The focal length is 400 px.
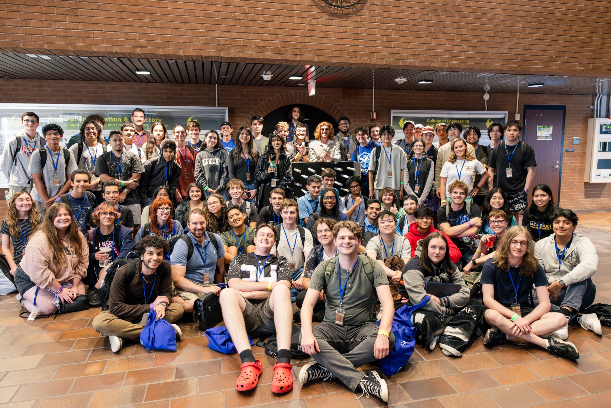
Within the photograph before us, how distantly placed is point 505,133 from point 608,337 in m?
2.84

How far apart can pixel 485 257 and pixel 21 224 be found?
5259mm

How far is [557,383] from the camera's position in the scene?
2934 mm

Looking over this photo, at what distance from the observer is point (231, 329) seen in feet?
10.5

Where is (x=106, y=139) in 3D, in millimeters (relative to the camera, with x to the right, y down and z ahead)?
(-4012, -1303, 8141)

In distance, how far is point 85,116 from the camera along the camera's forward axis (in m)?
7.94

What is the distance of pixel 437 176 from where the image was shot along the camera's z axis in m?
6.29

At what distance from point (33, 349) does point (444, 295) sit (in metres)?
3.63

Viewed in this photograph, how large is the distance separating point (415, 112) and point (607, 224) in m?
5.04

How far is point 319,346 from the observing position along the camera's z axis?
9.62 feet

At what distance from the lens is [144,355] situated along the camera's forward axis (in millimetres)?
3387

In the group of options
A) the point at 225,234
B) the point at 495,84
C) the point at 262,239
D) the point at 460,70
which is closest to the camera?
the point at 262,239

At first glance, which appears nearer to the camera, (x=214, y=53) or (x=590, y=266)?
(x=590, y=266)

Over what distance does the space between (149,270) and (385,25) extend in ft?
14.1

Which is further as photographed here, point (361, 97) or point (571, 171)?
point (571, 171)

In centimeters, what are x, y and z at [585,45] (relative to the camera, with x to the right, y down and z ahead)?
(412, -233, 596)

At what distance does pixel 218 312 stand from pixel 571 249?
3519 mm

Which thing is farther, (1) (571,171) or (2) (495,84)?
(1) (571,171)

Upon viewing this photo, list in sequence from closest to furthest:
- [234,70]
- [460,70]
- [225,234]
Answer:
[225,234], [460,70], [234,70]

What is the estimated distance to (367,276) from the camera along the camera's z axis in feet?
10.4

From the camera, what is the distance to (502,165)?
18.9 feet

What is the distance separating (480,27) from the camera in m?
5.72

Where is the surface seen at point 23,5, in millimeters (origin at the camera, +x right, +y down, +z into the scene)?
(-3134, -2205, 4492)
